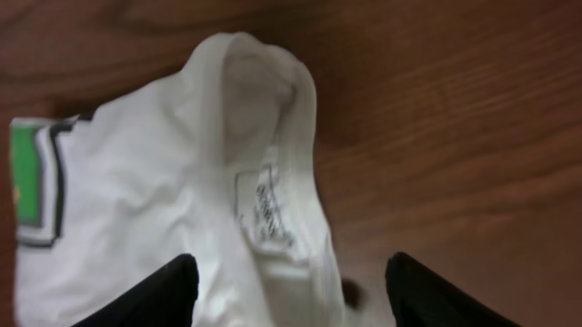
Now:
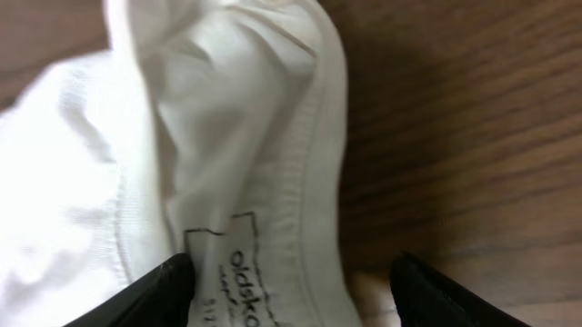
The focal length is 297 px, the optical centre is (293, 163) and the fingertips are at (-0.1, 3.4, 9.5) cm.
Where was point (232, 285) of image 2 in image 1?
[257, 206]
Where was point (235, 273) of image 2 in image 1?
[259, 196]
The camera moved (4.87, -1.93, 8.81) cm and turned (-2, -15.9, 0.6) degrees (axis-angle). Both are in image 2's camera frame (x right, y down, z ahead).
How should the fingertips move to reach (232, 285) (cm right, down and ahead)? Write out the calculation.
In image 1: (257, 206)
Lens distortion: small
With the camera's turn undone = (257, 206) rotated by (2, 15.9, -0.6) degrees = (340, 196)
Parallax in x = 340 − 232 = 108 px
Pixels from centre = 340 − 293 = 47 px
Depth = (focal length × move right − pixels from centre × move ahead) / parallax = (297 × 4.87 − 47 × 8.81) / 108 = (1446.39 − 414.07) / 108 = 1032.32 / 108 = 9.6 cm
Right of the camera = (x − centre x) × depth / focal length = (232 − 293) × 9.6 / 297 = -2.0 cm
Down from the camera = (y − centre y) × depth / focal length = (285 − 163) × 9.6 / 297 = 3.9 cm
From the fingertips = (right, down, depth) − fingertips = (-2.0, 3.9, 9.6) − (-0.1, 3.4, 9.5) = (-1.9, 0.5, 0.1) cm
Would the fingertips close on that exact spot? yes
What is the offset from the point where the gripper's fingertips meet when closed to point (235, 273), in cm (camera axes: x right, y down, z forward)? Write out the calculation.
In image 1: (259, 196)
Lens distortion: small
With the camera's turn undone = (259, 196) rotated by (2, 15.9, -0.6) degrees = (342, 186)
Parallax in x = 342 − 235 = 107 px
Pixels from centre = 342 − 293 = 49 px
Depth = (focal length × move right − pixels from centre × move ahead) / parallax = (297 × 4.87 − 49 × 8.81) / 107 = (1446.39 − 431.69) / 107 = 1014.7 / 107 = 9.5 cm
Right of the camera = (x − centre x) × depth / focal length = (235 − 293) × 9.5 / 297 = -1.9 cm
Down from the camera = (y − centre y) × depth / focal length = (273 − 163) × 9.5 / 297 = 3.5 cm
From the fingertips = (right, down, depth) − fingertips = (-1.9, 3.5, 9.5) − (-0.1, 3.4, 9.5) = (-1.8, 0.1, 0.0) cm
Would the fingertips close on that exact spot? yes
